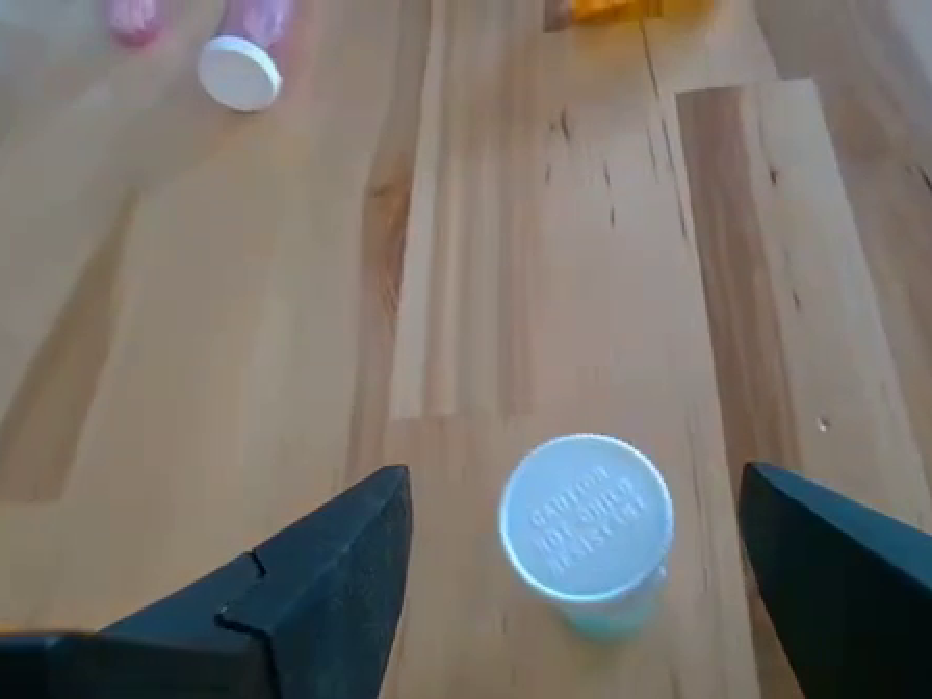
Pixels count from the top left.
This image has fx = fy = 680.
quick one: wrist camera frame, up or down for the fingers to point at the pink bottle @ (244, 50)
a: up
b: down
a: up

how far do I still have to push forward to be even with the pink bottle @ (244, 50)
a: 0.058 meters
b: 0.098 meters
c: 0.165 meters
c: 0.165 meters

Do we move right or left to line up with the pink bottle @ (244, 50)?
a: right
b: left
b: left

